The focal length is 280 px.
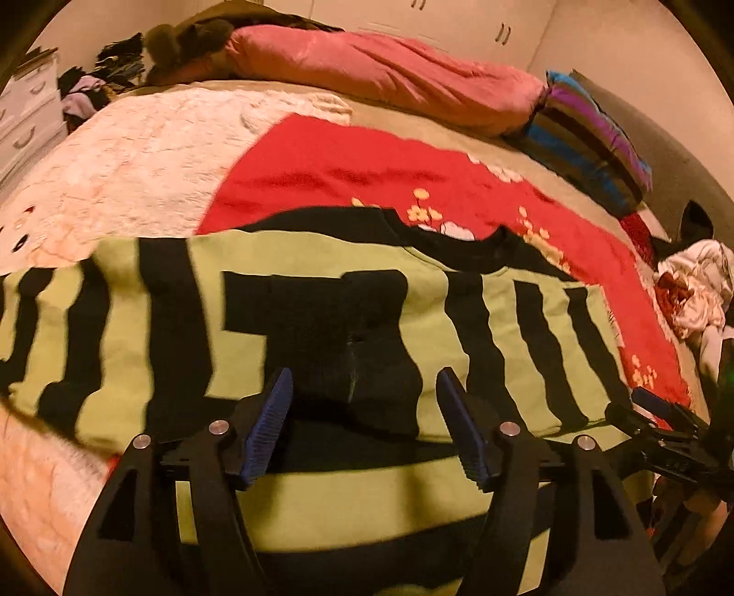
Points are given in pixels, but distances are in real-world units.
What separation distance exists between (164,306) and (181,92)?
64.5 centimetres

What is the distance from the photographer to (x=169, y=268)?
153 mm

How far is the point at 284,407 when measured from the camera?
0.342ft

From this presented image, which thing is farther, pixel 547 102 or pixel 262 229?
pixel 547 102

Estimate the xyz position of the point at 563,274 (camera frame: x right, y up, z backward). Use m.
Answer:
(0.247, 0.034, -0.286)

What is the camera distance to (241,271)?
17.6cm

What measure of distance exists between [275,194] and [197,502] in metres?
0.241

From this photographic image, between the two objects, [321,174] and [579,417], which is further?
[321,174]

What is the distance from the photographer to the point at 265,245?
0.193 m

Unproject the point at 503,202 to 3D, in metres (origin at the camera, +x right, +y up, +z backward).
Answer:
(0.199, 0.143, -0.352)

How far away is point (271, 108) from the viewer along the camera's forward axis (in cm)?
39.6

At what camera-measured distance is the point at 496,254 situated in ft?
0.866

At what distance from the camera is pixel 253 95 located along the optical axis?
43.6 cm

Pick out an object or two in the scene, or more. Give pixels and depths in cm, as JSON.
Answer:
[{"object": "striped sweater", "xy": [321, 321], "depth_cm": 16.8}]

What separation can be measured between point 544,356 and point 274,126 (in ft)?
1.357

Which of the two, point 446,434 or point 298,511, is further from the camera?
point 446,434

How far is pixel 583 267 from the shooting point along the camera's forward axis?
324 mm

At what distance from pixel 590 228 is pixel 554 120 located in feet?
1.395
